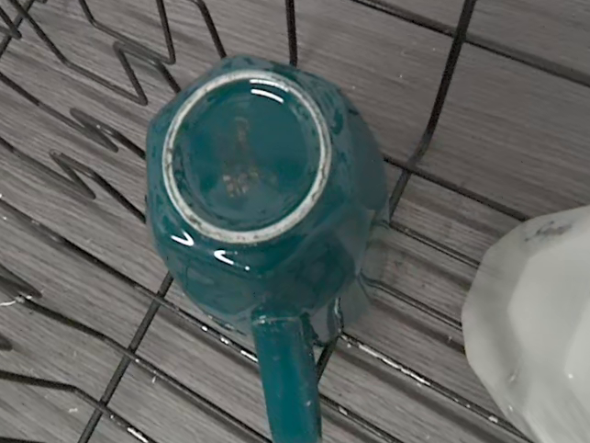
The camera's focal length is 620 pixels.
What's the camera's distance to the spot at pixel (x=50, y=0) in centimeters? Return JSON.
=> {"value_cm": 35.2}
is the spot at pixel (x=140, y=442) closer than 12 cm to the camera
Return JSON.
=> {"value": false}
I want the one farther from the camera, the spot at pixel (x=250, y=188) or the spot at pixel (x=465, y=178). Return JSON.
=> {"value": "spot at pixel (x=465, y=178)"}
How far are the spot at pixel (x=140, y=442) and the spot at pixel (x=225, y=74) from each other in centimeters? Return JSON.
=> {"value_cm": 18.4}
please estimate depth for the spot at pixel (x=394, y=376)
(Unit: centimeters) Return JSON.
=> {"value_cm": 28.4}
